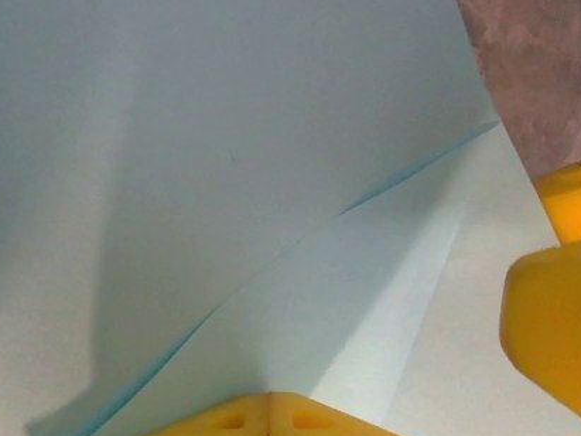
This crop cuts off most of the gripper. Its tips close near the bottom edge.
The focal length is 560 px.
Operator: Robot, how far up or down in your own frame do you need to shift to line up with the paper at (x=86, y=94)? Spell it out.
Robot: Two inches up.
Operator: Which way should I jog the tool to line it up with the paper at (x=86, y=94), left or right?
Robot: Left.
